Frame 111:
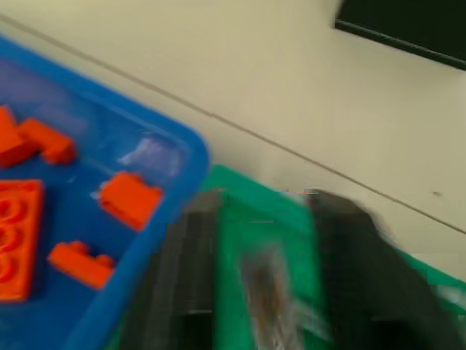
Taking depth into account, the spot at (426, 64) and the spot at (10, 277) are 34 centimetres apart.
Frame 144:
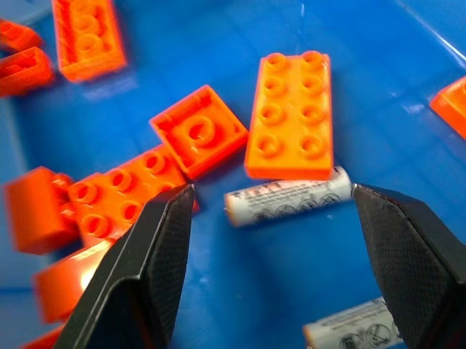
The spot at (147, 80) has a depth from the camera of 15 centimetres.
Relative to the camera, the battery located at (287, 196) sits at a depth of 11 centimetres.
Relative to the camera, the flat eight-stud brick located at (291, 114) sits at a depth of 12 centimetres.
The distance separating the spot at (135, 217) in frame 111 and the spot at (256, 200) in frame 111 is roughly 7 centimetres.
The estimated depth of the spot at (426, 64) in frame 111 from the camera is 33 centimetres.
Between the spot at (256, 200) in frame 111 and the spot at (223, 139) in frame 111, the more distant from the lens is the spot at (223, 139) in frame 111.
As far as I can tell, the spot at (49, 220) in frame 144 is 11 centimetres from the camera.
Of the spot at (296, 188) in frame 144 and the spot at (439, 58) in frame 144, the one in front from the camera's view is the spot at (296, 188) in frame 144.
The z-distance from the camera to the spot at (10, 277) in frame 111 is 18 centimetres.
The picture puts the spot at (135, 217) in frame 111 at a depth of 20 centimetres.
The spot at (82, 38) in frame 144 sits 15 centimetres from the camera.
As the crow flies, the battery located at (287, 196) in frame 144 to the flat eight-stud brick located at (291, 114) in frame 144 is 3 centimetres.
